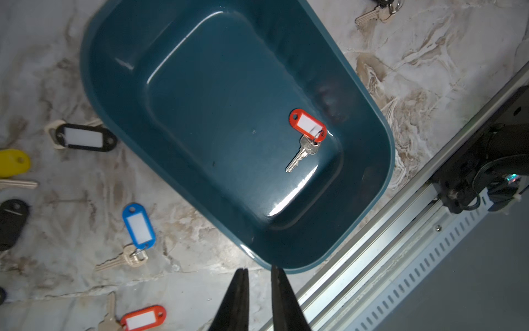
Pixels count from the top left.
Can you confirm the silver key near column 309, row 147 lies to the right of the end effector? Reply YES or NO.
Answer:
YES
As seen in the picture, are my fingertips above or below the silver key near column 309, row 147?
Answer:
Below
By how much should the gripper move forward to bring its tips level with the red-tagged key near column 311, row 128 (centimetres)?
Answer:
14.9 centimetres
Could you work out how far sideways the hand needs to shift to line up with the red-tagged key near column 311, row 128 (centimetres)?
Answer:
Right: 5.7 centimetres
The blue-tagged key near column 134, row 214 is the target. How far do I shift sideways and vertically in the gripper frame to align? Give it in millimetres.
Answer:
Left: 132 millimetres and down: 36 millimetres
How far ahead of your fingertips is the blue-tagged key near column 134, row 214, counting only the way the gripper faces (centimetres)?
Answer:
9.2 centimetres
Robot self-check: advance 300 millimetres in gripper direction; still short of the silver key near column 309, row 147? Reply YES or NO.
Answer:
NO
